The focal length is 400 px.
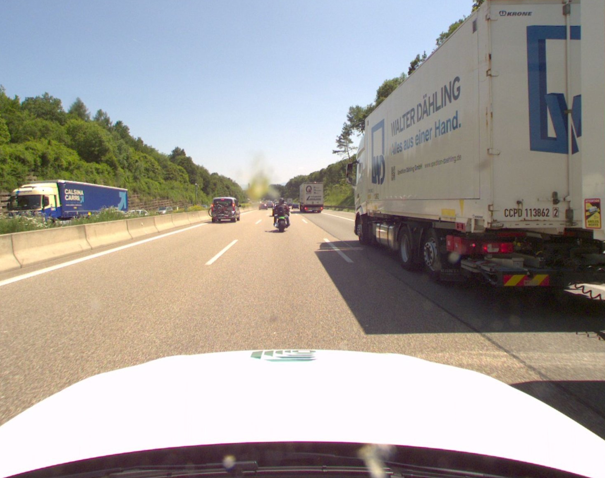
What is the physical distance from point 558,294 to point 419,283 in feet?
9.44

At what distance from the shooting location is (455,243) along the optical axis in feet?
20.8

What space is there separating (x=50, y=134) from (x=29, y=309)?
64652 millimetres

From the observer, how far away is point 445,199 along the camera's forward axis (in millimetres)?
6465

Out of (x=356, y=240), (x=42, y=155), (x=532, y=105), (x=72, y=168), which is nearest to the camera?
(x=532, y=105)

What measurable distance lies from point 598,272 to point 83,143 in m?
78.8

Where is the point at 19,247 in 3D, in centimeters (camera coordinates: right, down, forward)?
(-683, 20, 933)

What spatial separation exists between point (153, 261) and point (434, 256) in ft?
22.4

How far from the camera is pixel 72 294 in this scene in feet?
21.6

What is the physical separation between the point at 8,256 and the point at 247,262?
5465mm

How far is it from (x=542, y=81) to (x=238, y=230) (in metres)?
17.2

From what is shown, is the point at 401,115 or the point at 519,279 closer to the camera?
the point at 519,279

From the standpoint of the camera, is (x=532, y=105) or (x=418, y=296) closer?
(x=532, y=105)

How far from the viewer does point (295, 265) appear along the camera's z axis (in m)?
9.48

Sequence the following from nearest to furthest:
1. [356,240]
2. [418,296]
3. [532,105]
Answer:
1. [532,105]
2. [418,296]
3. [356,240]

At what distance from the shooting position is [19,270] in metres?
8.89

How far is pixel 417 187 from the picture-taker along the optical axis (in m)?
7.71

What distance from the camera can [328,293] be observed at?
21.7ft

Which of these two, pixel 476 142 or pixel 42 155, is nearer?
pixel 476 142

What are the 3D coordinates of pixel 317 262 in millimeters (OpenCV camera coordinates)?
(351, 531, 9848)

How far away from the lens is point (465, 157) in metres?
5.70

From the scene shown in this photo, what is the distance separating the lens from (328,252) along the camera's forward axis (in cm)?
1178

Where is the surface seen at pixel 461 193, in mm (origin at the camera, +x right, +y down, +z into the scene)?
(2283, -668, 5903)
